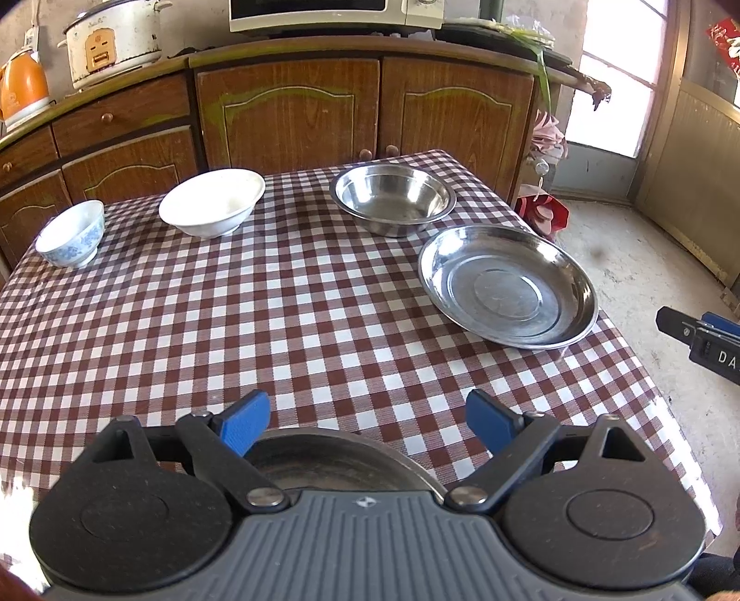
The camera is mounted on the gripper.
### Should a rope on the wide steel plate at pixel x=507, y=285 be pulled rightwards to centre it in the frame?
No.

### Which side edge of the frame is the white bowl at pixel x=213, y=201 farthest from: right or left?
Right.

